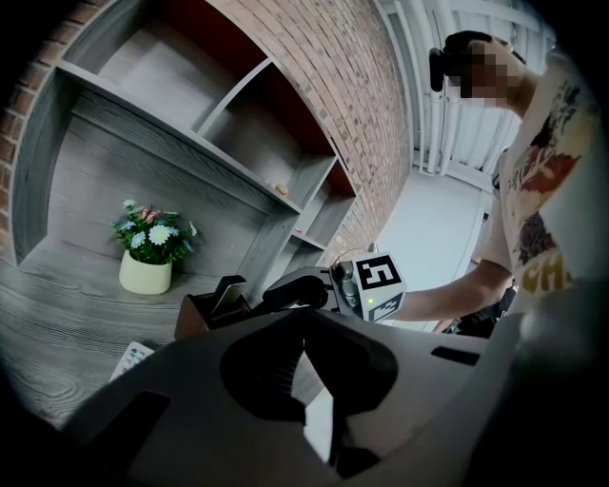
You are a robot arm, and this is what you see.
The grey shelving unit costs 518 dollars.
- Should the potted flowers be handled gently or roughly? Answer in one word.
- Gently
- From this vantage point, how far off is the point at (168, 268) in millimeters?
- Its depth is about 259 millimetres.
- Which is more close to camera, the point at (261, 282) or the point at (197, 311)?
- the point at (197, 311)
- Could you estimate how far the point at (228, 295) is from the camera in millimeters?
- The point at (228, 295) sits about 195 millimetres away.
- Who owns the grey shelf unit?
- I can't tell from the photo who owns the shelf unit.
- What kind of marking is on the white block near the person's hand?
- A black and white square marker
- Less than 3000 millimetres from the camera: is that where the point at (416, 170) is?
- Yes.
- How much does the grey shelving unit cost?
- The grey shelving unit costs 518 dollars.
